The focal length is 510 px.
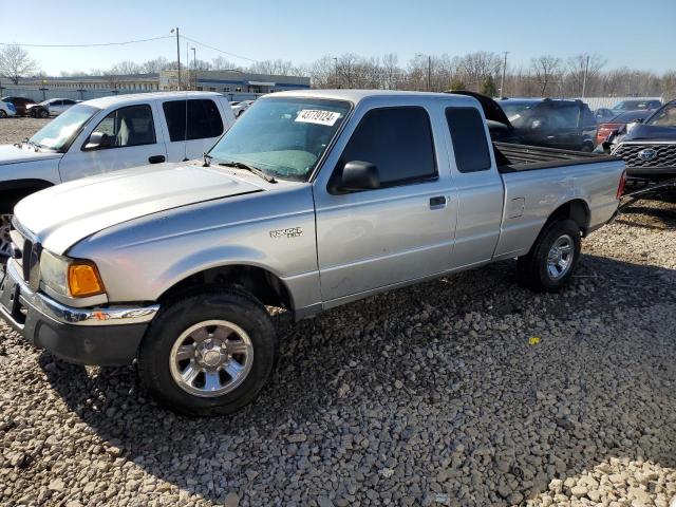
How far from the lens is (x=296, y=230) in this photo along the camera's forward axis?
3.20 meters

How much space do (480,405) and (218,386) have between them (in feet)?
5.54

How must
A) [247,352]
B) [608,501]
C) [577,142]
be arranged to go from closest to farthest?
[608,501]
[247,352]
[577,142]

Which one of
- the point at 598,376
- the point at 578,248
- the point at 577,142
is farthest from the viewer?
the point at 577,142

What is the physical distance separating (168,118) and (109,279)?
4696mm

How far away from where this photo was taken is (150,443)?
115 inches

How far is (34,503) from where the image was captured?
8.20 feet

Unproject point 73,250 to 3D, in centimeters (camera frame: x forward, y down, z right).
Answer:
(265, -1, -138)

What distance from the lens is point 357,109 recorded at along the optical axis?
3.56m

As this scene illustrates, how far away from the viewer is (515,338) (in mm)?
4234

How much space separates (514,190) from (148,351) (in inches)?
127

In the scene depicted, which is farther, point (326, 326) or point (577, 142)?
point (577, 142)

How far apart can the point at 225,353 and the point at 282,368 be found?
2.35 feet

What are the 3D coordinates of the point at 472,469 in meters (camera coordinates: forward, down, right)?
(2.77, 1.18, 0.73)

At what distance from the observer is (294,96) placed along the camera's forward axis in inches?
160

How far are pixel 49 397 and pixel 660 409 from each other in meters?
3.99

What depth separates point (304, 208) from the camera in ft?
10.5

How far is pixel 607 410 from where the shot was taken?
3307mm

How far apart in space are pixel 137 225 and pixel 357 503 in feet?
6.07

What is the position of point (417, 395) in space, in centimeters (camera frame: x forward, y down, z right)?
(342, 96, 54)

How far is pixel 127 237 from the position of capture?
107 inches

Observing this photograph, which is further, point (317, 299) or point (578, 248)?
point (578, 248)

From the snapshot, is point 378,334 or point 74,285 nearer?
point 74,285
